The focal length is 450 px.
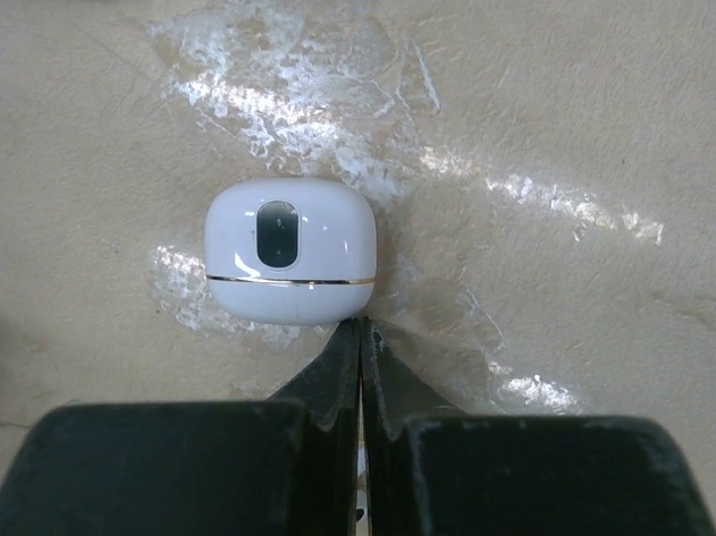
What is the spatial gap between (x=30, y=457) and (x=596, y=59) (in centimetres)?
15.6

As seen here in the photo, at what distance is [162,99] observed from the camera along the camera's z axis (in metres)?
0.15

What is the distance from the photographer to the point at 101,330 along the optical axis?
0.17m

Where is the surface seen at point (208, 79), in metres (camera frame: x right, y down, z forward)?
(-0.050, -0.063, 0.150)

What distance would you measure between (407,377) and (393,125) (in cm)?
8.5

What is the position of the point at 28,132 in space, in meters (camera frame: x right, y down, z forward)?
(-0.119, -0.049, 0.163)

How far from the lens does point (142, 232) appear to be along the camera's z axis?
0.16 m

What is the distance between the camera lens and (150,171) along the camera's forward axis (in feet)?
0.52

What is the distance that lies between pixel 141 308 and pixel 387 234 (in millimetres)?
95

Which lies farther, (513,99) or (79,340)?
(79,340)

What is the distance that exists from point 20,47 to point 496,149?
168mm

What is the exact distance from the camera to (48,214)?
166mm

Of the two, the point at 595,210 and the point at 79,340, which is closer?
the point at 595,210

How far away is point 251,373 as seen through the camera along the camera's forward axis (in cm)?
16.1

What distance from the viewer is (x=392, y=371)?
0.10 metres

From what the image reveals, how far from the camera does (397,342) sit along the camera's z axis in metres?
0.15

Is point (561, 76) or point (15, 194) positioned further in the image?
point (15, 194)

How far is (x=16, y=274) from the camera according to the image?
0.562 feet

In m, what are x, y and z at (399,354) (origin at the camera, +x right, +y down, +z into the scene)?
(0.014, 0.029, 0.151)

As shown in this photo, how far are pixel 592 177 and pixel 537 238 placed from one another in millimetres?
24

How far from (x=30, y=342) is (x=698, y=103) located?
0.24m
